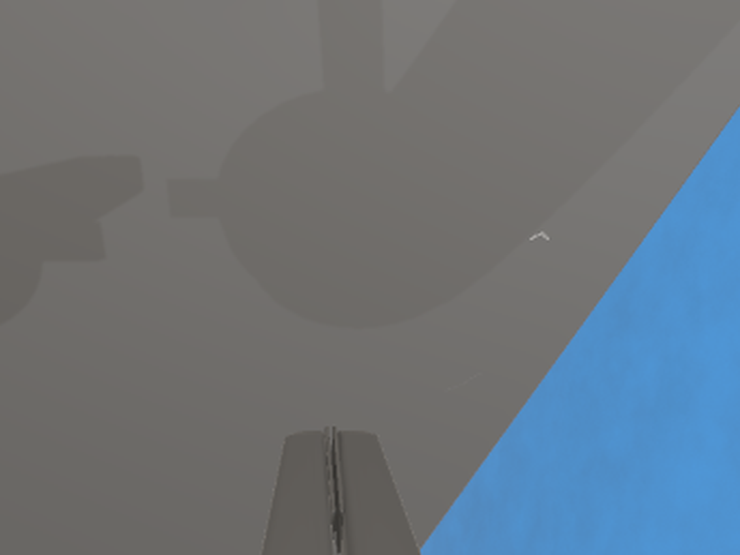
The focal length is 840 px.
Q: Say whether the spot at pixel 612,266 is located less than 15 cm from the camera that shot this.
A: no
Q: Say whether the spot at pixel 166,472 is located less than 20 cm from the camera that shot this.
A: no
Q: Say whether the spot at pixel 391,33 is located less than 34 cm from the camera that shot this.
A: yes
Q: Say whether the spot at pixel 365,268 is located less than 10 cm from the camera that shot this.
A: no
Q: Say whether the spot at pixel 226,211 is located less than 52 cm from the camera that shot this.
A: yes
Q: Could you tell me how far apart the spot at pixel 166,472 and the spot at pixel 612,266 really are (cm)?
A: approx. 18.8 cm
